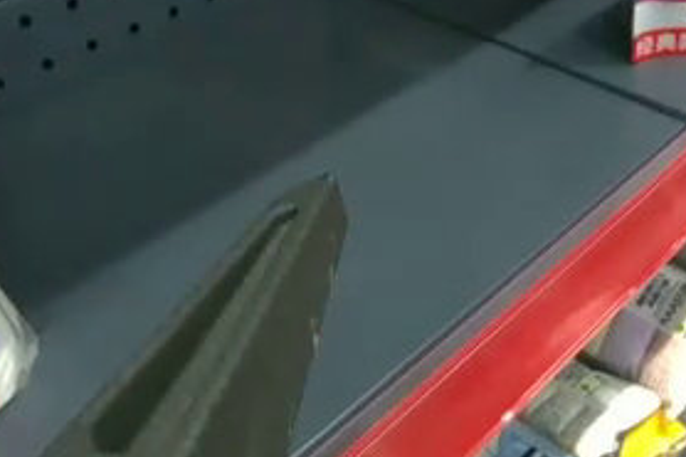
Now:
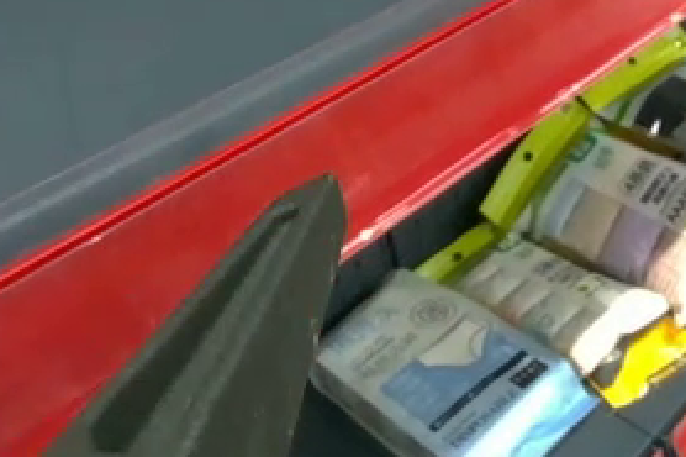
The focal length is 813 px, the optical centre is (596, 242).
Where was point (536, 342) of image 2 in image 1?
[545, 439]
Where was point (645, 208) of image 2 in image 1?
[640, 311]
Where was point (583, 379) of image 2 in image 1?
out of view
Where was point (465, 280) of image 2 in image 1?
hidden
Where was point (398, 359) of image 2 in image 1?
hidden
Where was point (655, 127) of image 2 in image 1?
hidden
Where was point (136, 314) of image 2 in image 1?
out of view
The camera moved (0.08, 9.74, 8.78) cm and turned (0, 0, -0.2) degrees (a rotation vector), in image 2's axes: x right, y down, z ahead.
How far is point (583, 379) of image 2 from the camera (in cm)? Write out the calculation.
Match in image 1: out of view, so can't triangulate
Depth: about 64.8 cm
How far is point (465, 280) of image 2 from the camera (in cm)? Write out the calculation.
Match in image 1: hidden, so can't triangulate
Depth: about 73.9 cm
